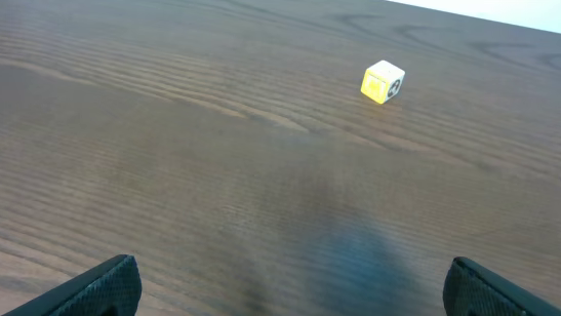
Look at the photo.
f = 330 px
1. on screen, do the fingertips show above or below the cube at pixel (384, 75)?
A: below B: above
A
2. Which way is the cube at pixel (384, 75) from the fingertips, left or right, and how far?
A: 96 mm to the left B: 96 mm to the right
B
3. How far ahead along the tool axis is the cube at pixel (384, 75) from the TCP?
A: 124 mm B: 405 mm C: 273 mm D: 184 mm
C
